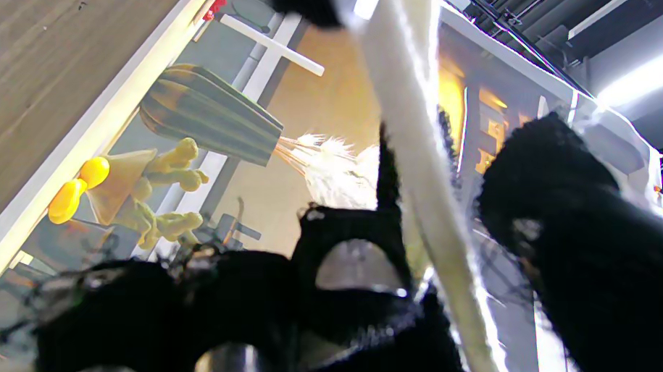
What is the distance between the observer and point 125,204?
433 millimetres

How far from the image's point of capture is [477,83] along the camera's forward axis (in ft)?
2.833

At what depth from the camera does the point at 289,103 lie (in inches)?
24.55

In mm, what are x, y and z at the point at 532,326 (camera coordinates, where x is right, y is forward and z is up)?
(305, 640, -217)

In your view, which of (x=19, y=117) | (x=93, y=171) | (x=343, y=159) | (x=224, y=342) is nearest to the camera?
(x=224, y=342)

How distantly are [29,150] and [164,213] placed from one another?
6.06 inches

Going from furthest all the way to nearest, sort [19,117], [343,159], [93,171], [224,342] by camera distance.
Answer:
[343,159]
[93,171]
[19,117]
[224,342]

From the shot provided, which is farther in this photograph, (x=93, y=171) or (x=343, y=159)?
(x=343, y=159)

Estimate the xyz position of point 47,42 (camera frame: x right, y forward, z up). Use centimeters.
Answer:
(-23.3, 30.1, 11.9)

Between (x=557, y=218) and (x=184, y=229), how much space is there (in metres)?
0.450

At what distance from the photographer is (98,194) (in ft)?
1.384

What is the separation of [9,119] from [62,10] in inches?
3.94

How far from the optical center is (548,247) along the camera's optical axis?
0.068 metres

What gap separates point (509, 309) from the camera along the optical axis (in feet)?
2.089

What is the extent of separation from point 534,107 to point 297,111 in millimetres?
576

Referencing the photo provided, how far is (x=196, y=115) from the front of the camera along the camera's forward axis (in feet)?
1.733

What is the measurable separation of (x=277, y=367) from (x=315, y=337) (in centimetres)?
1.1

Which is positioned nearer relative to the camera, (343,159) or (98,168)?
(98,168)

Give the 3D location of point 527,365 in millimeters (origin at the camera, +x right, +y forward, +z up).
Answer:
(285, 608, -265)

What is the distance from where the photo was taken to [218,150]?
0.529 metres

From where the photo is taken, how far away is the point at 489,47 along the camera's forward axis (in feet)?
3.055

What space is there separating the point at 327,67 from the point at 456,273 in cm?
64.4

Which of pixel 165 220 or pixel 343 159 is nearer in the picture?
pixel 165 220
